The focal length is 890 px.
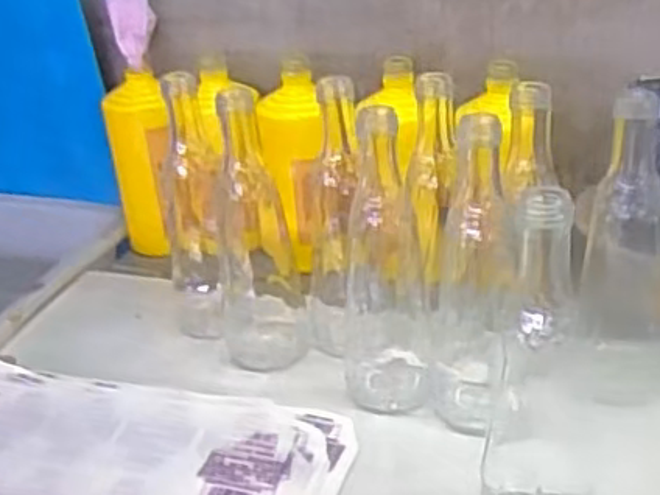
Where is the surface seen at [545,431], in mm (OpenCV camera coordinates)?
(137, 118, 562)

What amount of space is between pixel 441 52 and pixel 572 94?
12.2 cm

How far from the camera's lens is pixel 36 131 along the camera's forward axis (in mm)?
1045

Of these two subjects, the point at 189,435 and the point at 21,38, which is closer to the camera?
the point at 189,435

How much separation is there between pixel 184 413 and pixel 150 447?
44mm

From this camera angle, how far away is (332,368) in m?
0.697

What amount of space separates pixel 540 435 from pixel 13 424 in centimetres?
37.9

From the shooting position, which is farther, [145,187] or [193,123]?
[145,187]

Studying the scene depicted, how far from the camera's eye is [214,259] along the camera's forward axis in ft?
2.358

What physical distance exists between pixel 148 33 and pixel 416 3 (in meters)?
0.268

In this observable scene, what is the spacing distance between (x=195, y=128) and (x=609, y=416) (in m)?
0.380

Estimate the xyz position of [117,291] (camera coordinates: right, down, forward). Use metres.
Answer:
(-0.194, 0.041, 0.818)

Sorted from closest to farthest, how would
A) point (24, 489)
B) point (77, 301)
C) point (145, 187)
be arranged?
point (24, 489), point (77, 301), point (145, 187)

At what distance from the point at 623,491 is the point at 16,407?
0.438 m

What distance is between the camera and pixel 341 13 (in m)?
0.813

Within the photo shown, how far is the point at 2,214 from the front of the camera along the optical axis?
1.143m

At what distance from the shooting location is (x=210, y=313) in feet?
2.425

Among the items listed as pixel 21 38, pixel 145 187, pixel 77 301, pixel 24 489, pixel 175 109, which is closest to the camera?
pixel 24 489

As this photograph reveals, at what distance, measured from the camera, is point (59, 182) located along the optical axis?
1087 mm

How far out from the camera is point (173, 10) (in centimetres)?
87.9

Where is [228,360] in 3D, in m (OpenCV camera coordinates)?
(-0.082, 0.090, 0.713)

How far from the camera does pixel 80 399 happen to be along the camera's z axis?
67.5cm

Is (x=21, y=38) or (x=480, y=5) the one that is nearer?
(x=480, y=5)
